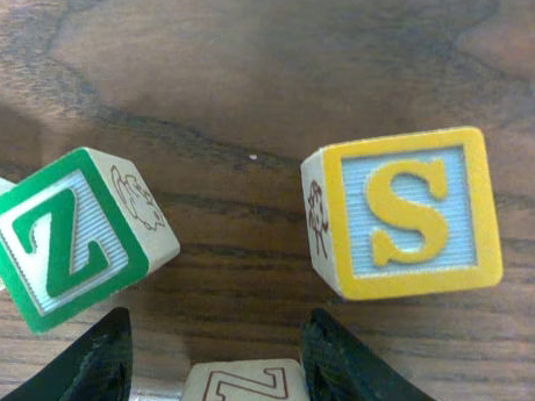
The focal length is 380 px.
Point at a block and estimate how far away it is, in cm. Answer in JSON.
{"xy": [401, 209], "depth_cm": 7.0}
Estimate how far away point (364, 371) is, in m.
0.063
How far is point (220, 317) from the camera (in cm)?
10.4
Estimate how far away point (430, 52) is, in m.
0.099
